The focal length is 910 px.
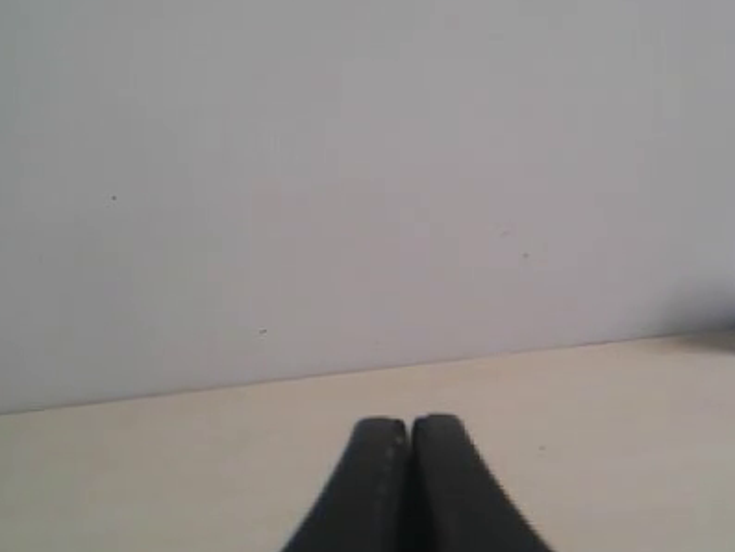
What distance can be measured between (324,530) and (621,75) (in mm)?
613

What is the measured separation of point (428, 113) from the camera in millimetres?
651

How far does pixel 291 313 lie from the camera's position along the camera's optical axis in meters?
0.694

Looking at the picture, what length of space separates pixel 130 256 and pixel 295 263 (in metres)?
0.120

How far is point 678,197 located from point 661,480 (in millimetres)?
248

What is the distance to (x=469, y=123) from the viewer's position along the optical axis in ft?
2.148

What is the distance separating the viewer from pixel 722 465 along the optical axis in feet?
1.693

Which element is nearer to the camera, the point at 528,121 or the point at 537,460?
the point at 537,460

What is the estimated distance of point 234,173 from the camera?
25.99 inches

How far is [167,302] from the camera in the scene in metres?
0.686

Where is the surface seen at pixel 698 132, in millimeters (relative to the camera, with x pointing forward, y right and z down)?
(660, 243, -105)

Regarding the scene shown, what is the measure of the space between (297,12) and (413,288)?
0.219m

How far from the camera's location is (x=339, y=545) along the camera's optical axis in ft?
0.282

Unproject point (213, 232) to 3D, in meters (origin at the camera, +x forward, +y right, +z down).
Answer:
(0.673, -0.113, -0.032)

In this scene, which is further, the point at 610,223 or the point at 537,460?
the point at 610,223

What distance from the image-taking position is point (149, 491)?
1.851 feet

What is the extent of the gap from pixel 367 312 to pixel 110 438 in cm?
20.2

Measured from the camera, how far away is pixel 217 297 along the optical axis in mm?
687

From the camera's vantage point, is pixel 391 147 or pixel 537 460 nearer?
pixel 537 460

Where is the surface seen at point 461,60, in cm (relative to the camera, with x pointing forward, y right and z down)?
(64.3, 6.7, -15.4)

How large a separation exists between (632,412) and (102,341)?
0.384m
